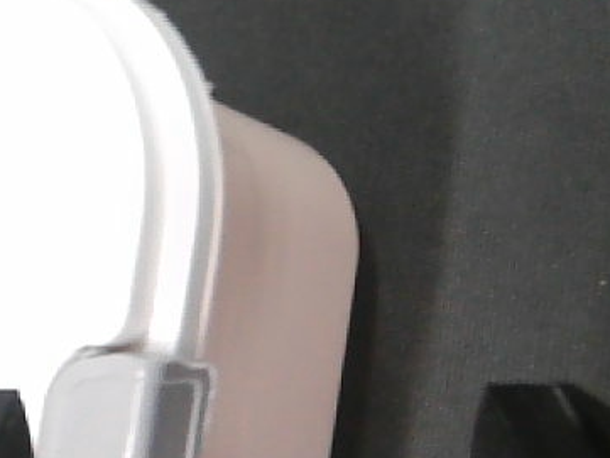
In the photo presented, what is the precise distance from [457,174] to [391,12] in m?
0.068

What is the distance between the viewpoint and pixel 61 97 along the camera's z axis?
19.2cm

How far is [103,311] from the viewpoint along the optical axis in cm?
18.3

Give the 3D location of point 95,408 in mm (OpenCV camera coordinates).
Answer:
(-44, 38, 174)

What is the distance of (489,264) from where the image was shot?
29.6cm

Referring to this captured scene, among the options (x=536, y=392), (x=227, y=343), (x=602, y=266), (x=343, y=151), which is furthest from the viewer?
(x=343, y=151)

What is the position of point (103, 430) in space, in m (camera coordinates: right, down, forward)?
(-0.041, 0.042, 0.172)

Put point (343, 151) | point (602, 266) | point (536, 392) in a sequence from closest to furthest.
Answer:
point (536, 392), point (602, 266), point (343, 151)

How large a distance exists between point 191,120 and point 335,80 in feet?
0.506

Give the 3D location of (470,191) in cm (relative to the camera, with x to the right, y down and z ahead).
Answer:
(5.8, -1.3, 30.1)

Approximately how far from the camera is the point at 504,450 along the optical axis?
0.338 ft

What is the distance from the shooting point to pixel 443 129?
307mm

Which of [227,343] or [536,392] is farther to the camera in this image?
[227,343]

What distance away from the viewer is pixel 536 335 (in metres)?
0.287

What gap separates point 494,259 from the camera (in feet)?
0.970

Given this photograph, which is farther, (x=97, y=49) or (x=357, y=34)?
(x=357, y=34)

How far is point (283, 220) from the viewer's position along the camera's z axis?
253 mm

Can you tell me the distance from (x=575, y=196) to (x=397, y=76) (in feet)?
0.255

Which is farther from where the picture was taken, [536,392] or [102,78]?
[102,78]

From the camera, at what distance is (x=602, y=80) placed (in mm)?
284

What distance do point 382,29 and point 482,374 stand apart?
0.132 metres

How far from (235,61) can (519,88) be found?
0.398 feet

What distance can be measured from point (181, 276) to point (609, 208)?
0.160 m
